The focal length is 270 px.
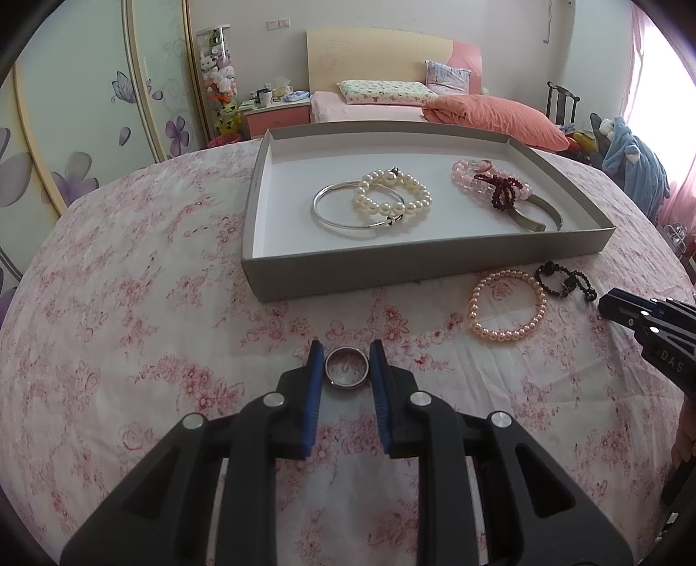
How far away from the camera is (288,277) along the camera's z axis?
13.4 centimetres

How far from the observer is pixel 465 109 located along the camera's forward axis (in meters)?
0.916

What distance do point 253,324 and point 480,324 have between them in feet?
0.410

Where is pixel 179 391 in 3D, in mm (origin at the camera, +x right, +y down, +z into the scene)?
(-88, 56, 112)

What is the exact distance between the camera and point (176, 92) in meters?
1.142

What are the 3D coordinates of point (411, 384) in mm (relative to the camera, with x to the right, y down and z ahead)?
(22, 35, 86)

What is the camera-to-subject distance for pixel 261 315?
0.144m

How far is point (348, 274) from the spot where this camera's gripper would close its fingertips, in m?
0.041

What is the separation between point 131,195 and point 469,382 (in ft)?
1.324

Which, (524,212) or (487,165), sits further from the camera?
(487,165)

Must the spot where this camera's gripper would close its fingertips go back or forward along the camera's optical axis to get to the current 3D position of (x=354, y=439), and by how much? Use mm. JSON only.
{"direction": "back", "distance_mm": 27}

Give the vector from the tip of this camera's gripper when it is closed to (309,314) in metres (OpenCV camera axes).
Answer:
(-0.021, -0.018, 0.014)

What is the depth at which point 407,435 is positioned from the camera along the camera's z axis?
6.5 centimetres

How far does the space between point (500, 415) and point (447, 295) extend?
0.316 feet

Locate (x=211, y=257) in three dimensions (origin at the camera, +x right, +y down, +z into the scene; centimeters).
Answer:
(-9.6, -1.9, 17.3)

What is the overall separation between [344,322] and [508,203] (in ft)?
0.596

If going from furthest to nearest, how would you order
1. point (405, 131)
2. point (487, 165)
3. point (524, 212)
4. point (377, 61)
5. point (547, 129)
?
point (377, 61) > point (547, 129) > point (405, 131) > point (487, 165) > point (524, 212)

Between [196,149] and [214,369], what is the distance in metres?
2.093

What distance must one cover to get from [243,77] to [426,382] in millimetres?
2299

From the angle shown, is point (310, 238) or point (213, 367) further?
point (310, 238)

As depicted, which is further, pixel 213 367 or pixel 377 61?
pixel 377 61

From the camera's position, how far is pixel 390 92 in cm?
141.2

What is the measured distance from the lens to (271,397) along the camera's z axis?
2.92 inches

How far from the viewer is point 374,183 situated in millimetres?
219

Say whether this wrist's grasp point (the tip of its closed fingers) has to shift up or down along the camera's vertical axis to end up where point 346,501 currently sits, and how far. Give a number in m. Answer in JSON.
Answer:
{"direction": "down", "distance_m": 0.056}

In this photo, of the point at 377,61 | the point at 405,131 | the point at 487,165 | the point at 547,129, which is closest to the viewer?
the point at 487,165

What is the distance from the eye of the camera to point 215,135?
172.6 cm
